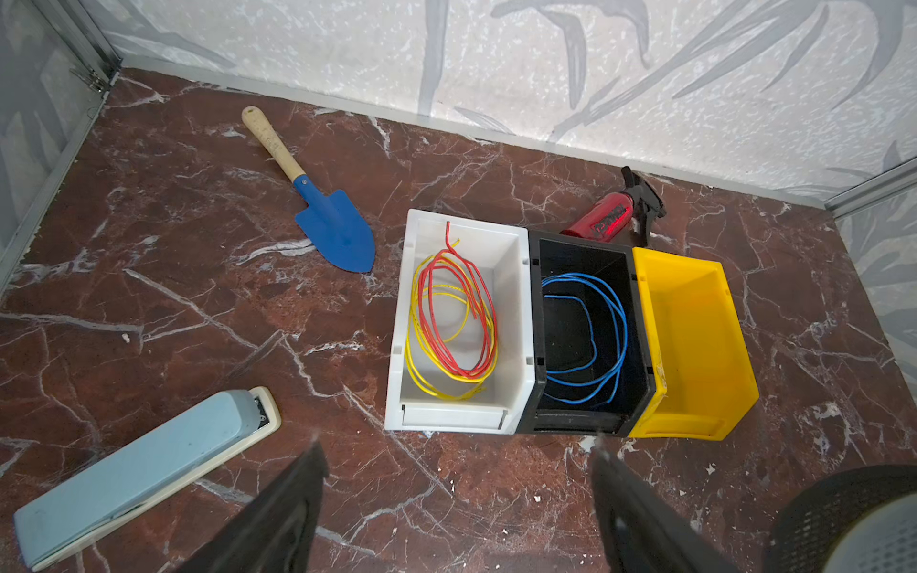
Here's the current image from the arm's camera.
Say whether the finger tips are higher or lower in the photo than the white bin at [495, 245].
lower
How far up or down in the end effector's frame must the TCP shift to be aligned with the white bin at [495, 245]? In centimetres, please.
down 2.7
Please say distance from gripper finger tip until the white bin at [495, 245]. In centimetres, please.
25.7
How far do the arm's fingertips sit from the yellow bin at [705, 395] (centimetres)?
38.7
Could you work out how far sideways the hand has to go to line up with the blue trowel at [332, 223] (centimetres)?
left 13.2
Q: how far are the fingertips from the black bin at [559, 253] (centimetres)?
28.6
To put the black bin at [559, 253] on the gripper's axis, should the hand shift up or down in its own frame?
down
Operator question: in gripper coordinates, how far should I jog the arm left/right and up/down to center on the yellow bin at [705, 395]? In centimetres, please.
right 28.0, then down 17.4
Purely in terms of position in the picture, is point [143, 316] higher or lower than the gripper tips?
higher
